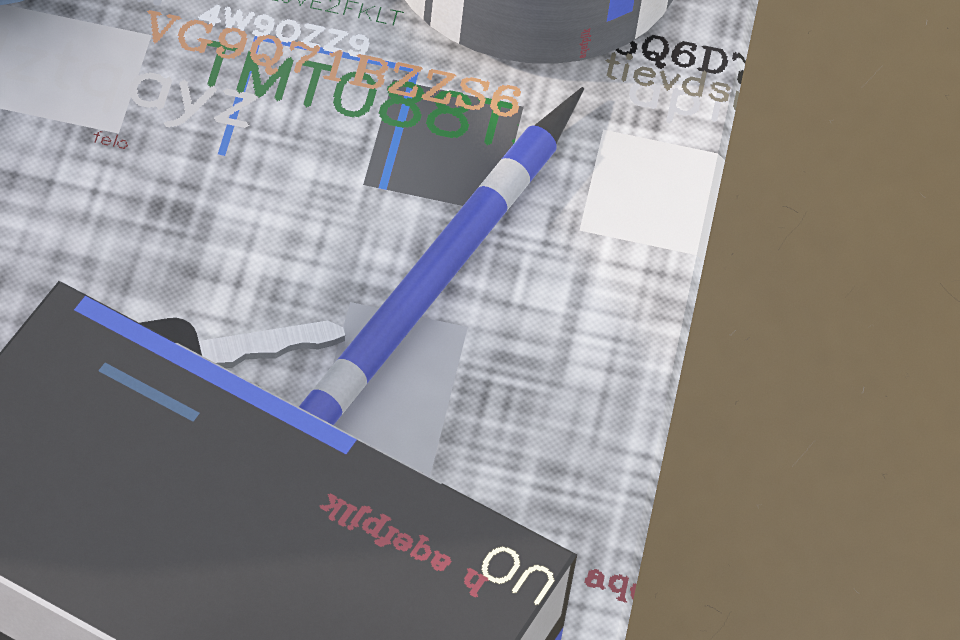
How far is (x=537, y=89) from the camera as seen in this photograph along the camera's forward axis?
2.845ft

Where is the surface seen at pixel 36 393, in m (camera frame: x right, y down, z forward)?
(-0.087, 0.014, 0.709)

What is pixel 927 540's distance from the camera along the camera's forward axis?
5.026ft

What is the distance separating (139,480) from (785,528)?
2.804 feet

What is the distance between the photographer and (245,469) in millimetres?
703

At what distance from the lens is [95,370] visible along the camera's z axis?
71.3 centimetres

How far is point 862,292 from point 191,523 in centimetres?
93.8

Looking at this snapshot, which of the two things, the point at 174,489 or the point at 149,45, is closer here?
the point at 174,489

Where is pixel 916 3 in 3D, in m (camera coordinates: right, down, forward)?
(0.205, -0.149, 1.704)

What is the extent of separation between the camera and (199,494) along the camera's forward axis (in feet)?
2.292

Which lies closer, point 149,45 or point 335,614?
point 335,614

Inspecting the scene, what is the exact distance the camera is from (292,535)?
0.695 meters

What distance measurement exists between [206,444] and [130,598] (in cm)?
3.8

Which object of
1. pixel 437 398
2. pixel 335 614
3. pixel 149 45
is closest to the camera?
pixel 335 614

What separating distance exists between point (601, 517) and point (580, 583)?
0.018 m

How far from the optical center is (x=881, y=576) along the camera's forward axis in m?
1.520

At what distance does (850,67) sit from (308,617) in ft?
3.375

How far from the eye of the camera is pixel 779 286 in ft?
5.257

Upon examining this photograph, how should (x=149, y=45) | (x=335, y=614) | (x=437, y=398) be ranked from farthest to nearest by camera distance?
1. (x=149, y=45)
2. (x=437, y=398)
3. (x=335, y=614)

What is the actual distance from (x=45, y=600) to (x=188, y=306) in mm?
152

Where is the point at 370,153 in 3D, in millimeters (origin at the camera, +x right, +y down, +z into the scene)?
(-26, -39, 852)

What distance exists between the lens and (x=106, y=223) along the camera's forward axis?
2.737ft
